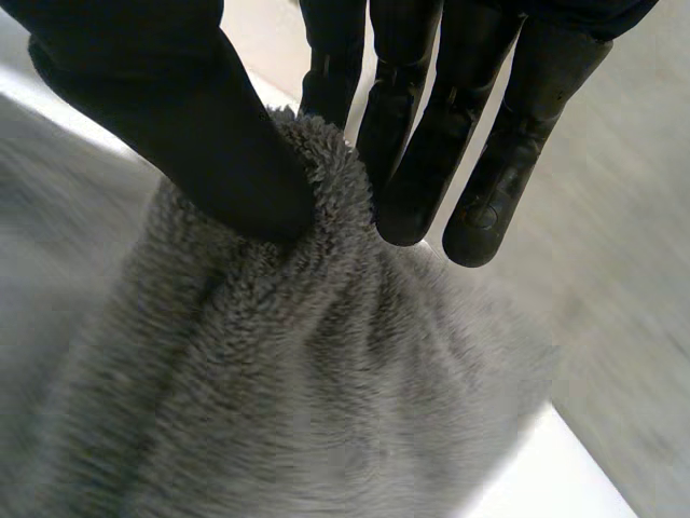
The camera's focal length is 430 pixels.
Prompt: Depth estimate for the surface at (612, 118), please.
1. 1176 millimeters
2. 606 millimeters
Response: 2

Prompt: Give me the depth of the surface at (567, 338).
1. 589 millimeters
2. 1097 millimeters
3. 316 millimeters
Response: 1

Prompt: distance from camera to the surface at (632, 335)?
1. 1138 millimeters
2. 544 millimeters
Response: 2

